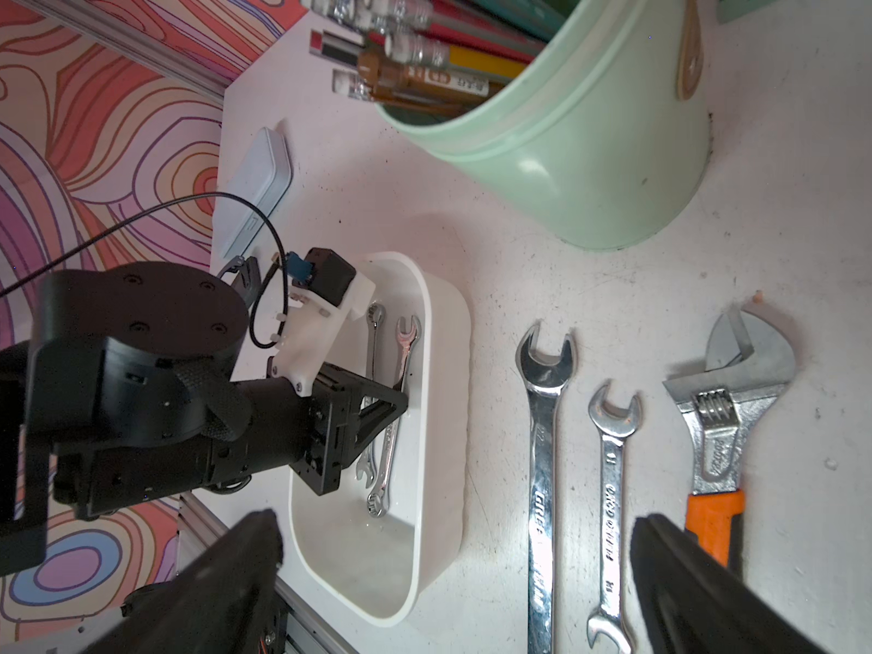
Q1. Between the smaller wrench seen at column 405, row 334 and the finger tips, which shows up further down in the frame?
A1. The finger tips are further down in the frame.

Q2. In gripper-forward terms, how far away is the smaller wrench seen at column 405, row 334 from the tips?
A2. Something like 24.0 cm.

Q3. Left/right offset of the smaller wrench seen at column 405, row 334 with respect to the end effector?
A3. Approximately 5.7 cm to the left.

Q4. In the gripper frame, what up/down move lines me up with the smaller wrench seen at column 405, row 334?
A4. The gripper should go 7.1 cm down.

